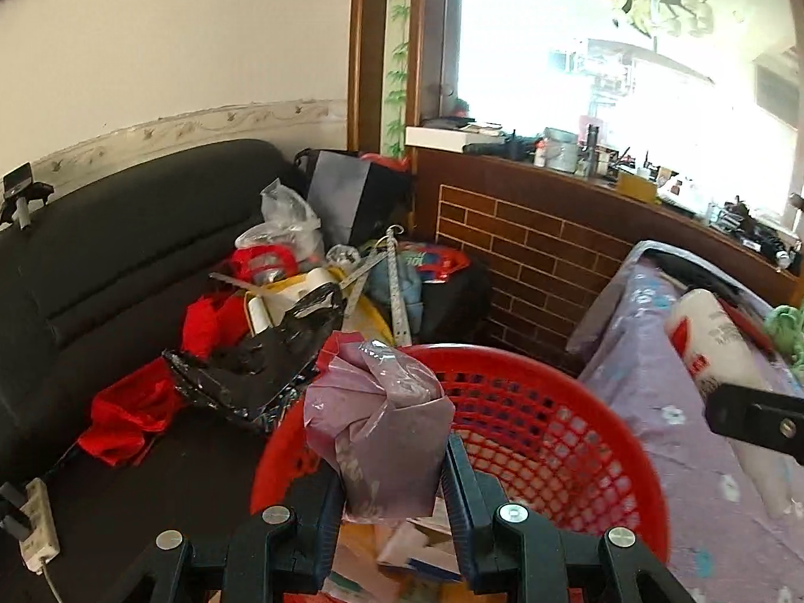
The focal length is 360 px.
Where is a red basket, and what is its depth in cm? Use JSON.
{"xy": [529, 426], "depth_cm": 22.8}
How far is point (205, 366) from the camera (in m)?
0.567
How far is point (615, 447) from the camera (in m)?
0.182
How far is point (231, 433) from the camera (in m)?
0.618
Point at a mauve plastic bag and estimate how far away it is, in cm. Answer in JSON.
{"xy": [379, 415], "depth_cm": 9.0}
